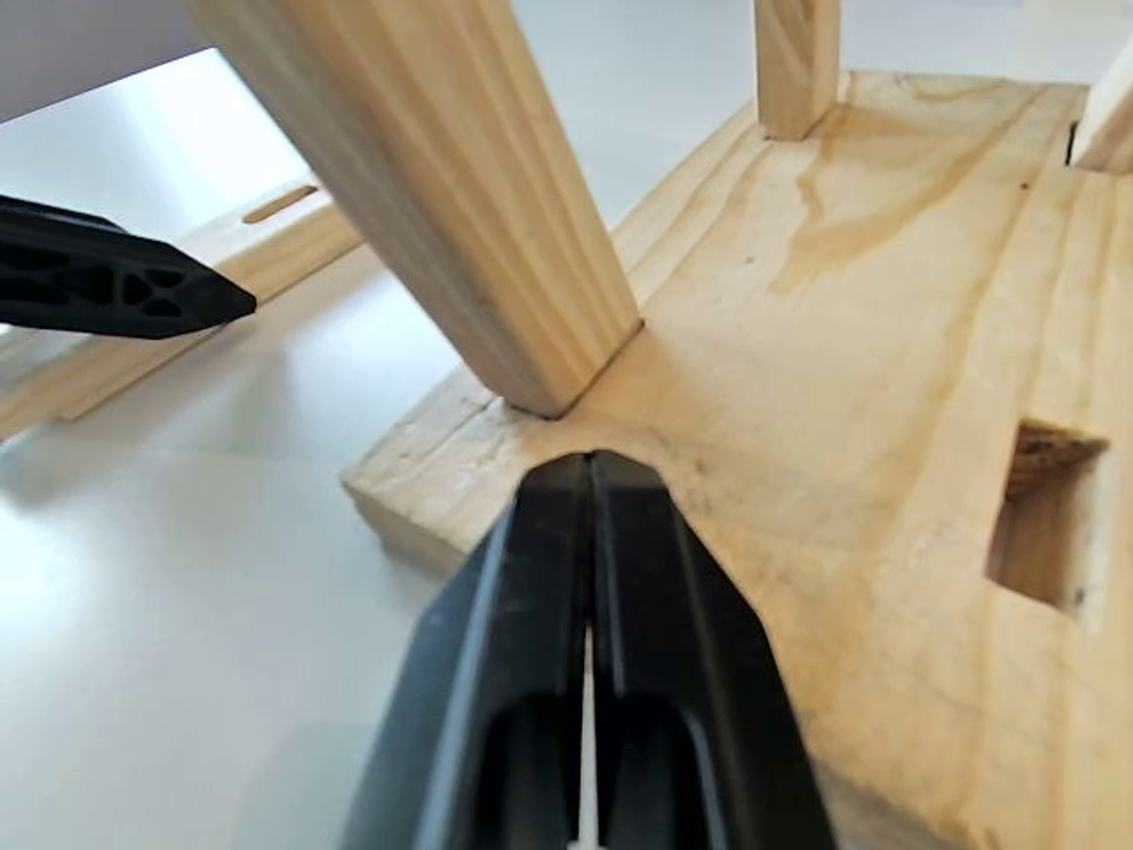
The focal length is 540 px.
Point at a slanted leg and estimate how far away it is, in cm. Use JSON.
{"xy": [445, 177], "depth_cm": 8.5}
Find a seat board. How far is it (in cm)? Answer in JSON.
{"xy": [850, 372], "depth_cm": 11.1}
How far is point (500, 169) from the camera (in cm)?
9.2
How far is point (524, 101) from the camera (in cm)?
9.2
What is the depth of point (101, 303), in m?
0.163
